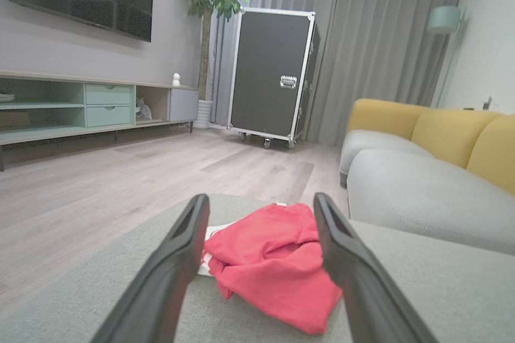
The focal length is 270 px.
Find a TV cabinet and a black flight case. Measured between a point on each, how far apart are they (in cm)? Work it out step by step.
TV cabinet: at (67, 106), depth: about 160.5 cm
Black flight case: at (273, 76), depth: about 255.0 cm
Offset across the image: about 141.4 cm
Depth offset = 255.0 - 160.5 = 94.5 cm
Total distance = sqrt(offset across the image^2 + depth offset^2) = sqrt(141.4^2 + 94.5^2) = 170.1 cm
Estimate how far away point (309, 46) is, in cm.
243.3
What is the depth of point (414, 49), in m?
3.12
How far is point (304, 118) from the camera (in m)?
3.26
